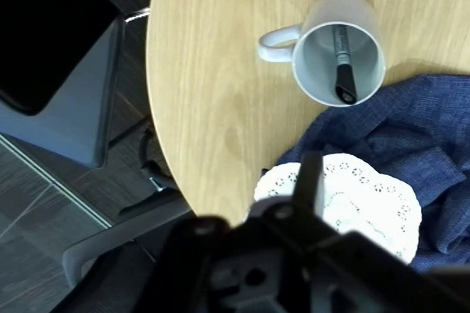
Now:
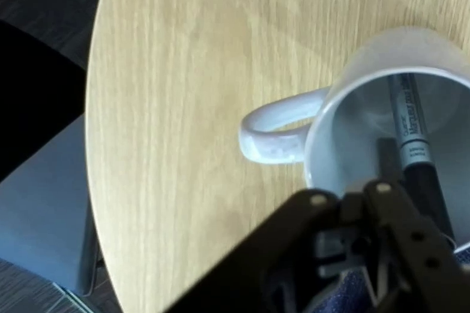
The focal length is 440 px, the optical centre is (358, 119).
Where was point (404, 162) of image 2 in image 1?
[337, 63]
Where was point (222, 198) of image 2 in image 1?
[231, 86]
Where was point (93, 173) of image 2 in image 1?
[150, 69]
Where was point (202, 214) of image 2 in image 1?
[219, 96]
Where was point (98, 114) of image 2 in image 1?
[156, 31]
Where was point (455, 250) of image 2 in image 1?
[357, 102]
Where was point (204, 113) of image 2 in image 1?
[223, 34]
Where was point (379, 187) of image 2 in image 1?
on the gripper
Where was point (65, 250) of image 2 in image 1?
[83, 134]
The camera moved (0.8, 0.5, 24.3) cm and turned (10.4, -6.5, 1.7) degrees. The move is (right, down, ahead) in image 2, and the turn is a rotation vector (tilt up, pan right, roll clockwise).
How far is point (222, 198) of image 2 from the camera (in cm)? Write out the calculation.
Match in image 1: (231, 86)
Lens distortion: small
With the camera's turn undone = (231, 86) rotated by (-10.4, 6.5, -1.7) degrees = (284, 169)
Parallax in x = 284 - 222 = 62 px
Pixels from centre = 284 - 358 = -74 px
Depth = (focal length * move right - pixels from centre * move ahead) / parallax = (440 * 0.8 - (-74) * 24.3) / 62 = (352 - (-1798.2)) / 62 = 2150.2 / 62 = 34.7 cm
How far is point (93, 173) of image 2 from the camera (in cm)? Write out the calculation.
Match in image 1: (150, 69)
Lens distortion: small
With the camera's turn undone = (150, 69) rotated by (-10.4, 6.5, -1.7) degrees = (209, 155)
Parallax in x = 209 - 93 = 116 px
Pixels from centre = 209 - 358 = -149 px
Depth = (focal length * move right - pixels from centre * move ahead) / parallax = (440 * 0.8 - (-149) * 24.3) / 116 = (352 - (-3620.7)) / 116 = 3972.7 / 116 = 34.2 cm
